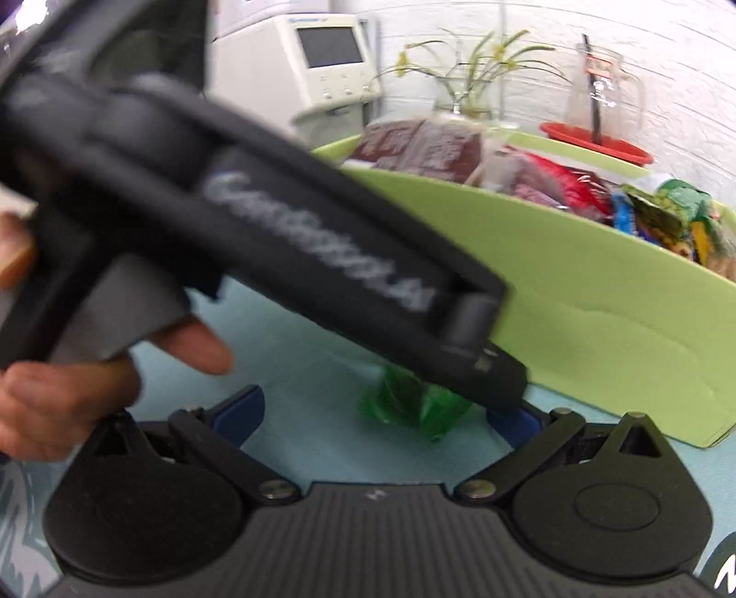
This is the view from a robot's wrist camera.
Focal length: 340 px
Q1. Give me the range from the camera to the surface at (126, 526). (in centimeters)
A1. 3.5

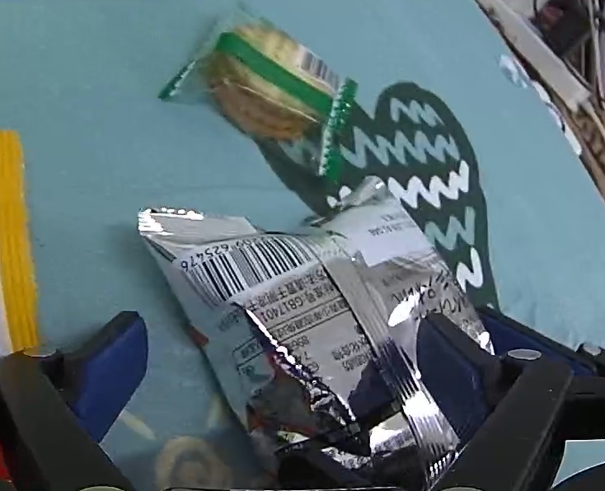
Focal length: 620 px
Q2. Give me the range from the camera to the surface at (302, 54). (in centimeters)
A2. 25.8

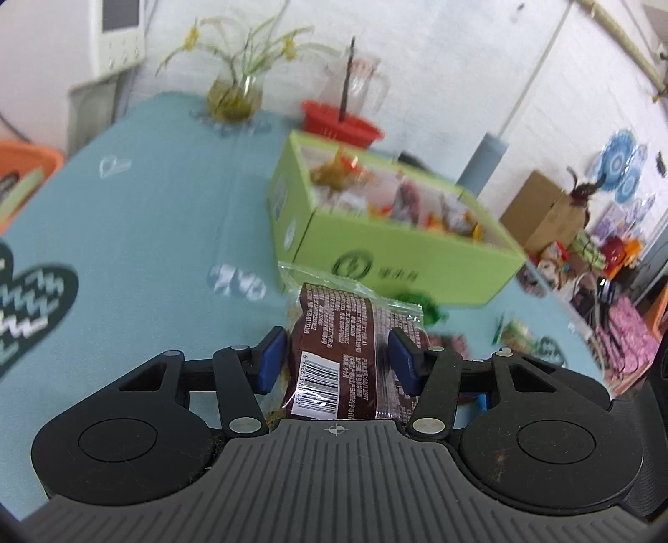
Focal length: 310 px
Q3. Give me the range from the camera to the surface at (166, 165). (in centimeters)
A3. 34.1

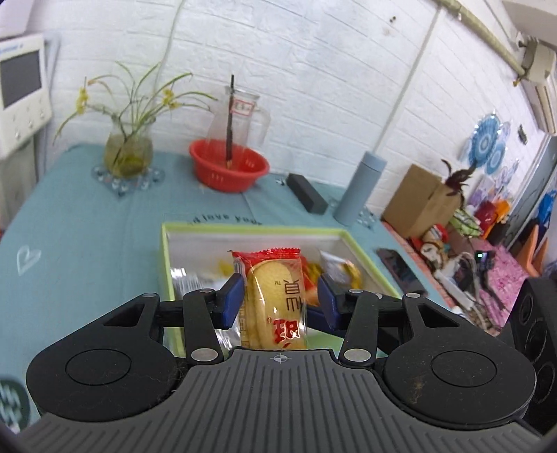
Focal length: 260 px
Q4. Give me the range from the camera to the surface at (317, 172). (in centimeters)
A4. 80.0

